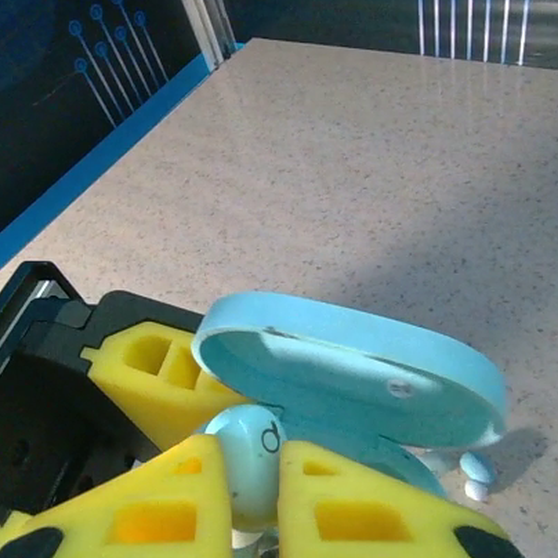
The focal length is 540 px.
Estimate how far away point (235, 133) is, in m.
0.634
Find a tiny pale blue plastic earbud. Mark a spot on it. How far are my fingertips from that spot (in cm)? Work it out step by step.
Where the fingertips would meet: pixel (255, 470), depth ~ 9.3 cm
Tiny pale blue plastic earbud: pixel (250, 433), depth ~ 9.1 cm
Forward = object depth - fingertip depth = 9.1 - 9.3 = -0.2 cm
Right of the fingertips ~ -0.1 cm
Down from the fingertips ~ -0.7 cm
Straight-line distance = sqrt(forward**2 + right**2 + down**2) = sqrt((-0.2)**2 + (-0.1)**2 + (-0.7)**2) = 0.7 cm
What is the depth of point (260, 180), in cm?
56.6
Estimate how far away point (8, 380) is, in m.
0.133
